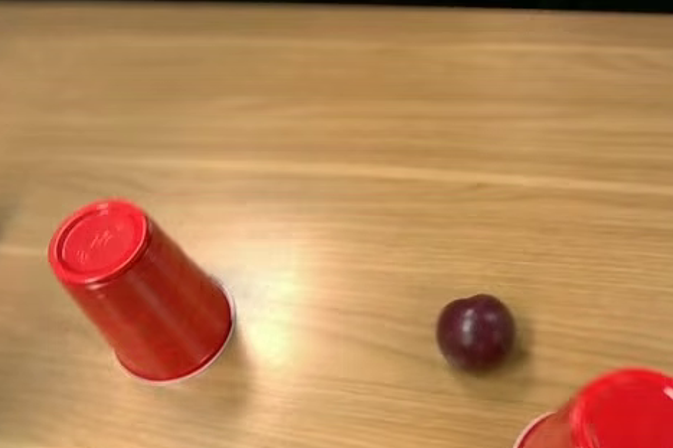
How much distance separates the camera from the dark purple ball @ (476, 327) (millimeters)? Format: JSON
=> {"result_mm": 357}
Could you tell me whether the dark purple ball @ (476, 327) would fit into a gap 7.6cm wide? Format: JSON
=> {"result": true}
